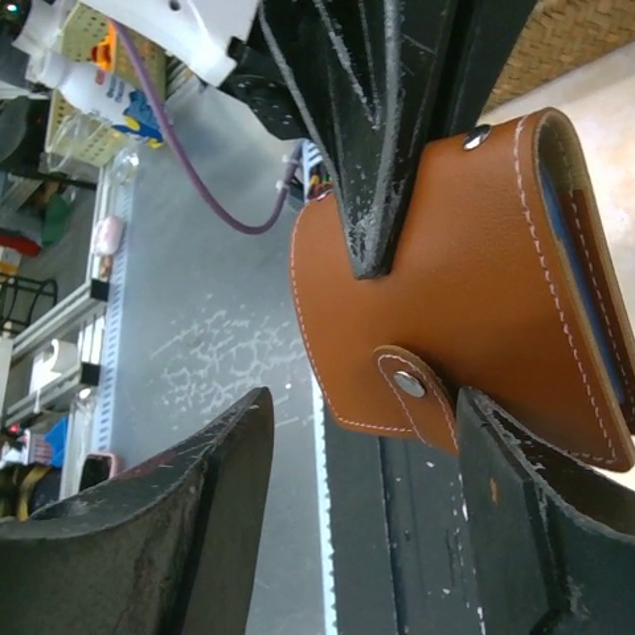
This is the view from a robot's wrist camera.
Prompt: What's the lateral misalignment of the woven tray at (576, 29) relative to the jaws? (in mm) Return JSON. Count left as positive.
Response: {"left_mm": -125}

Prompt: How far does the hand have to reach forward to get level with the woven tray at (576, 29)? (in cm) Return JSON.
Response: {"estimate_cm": 28.1}

